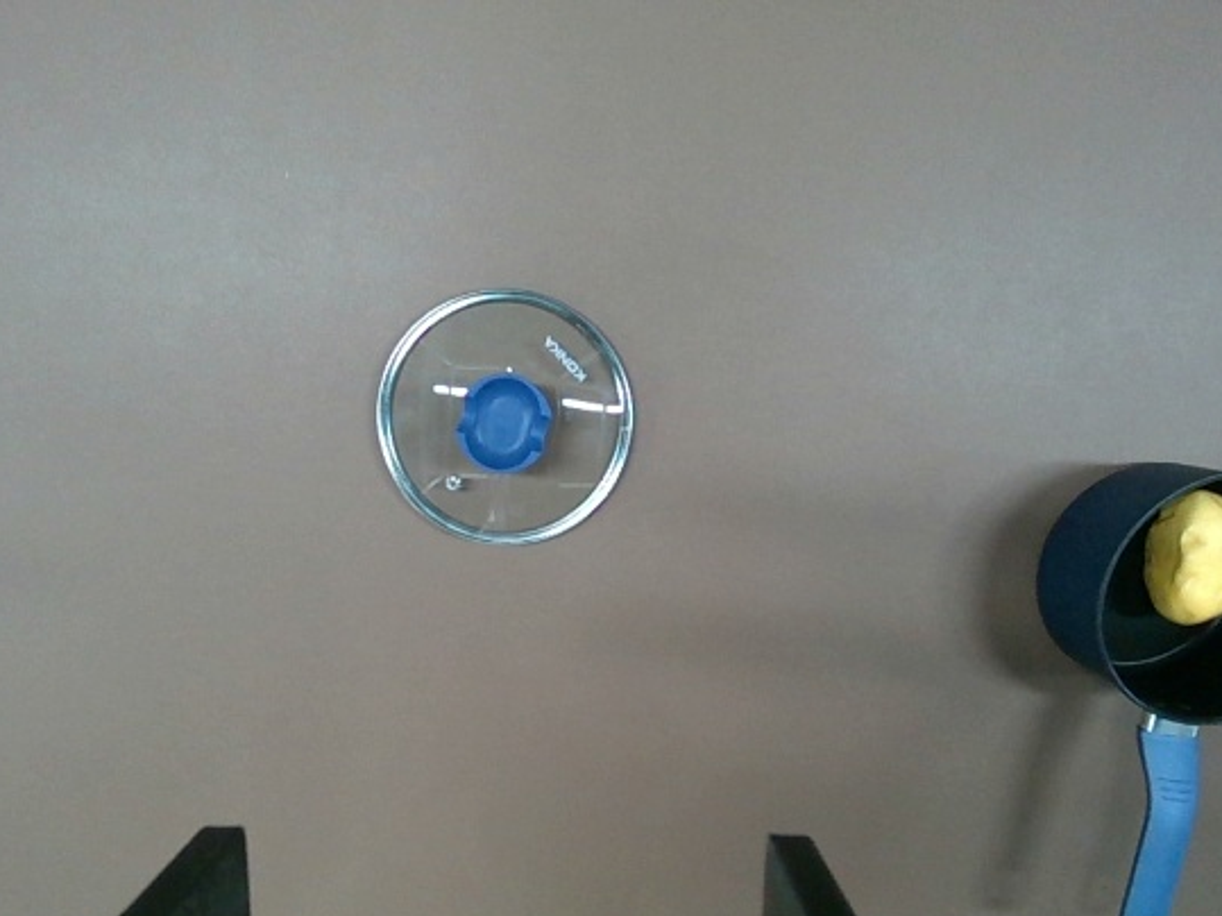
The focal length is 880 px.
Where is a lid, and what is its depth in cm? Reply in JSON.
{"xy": [506, 413], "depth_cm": 54.0}
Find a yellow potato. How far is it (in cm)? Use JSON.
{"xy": [1202, 533], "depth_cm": 56.6}
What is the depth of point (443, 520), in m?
0.609
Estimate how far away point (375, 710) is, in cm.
63.9
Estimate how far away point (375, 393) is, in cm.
59.3
